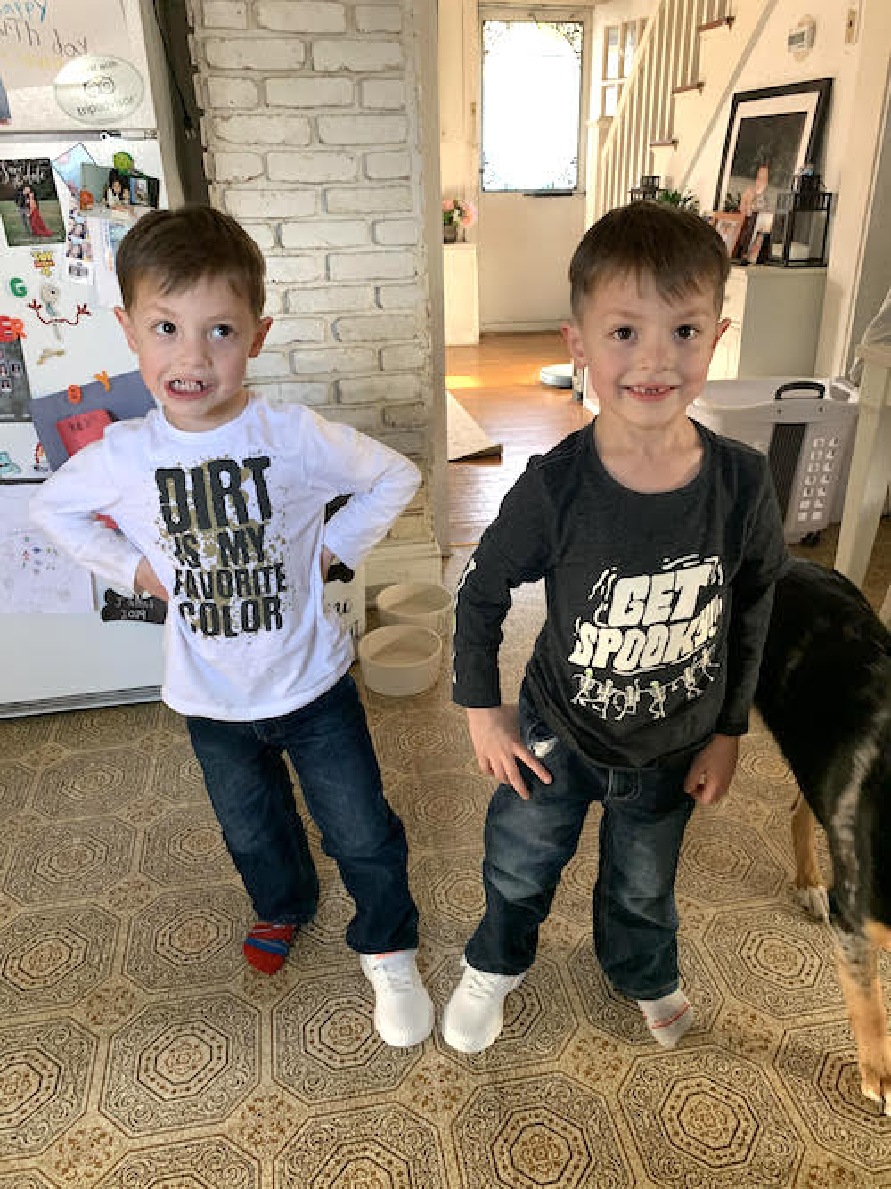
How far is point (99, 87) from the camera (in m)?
1.615
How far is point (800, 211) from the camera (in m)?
3.293
